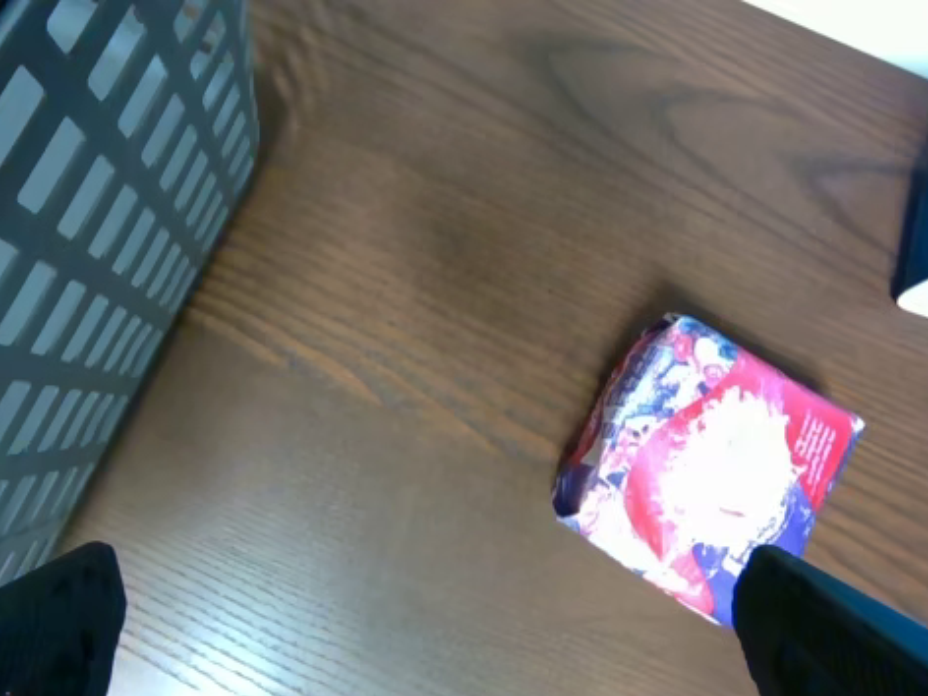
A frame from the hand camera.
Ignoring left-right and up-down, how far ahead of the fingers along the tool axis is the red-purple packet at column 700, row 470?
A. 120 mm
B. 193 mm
B
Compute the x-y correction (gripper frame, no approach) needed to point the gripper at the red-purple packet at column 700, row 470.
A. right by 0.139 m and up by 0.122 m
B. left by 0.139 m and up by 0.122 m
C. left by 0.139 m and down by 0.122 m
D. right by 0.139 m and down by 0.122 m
D
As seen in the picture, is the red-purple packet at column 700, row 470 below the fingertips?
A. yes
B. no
B
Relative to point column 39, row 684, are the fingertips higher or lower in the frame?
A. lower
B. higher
B
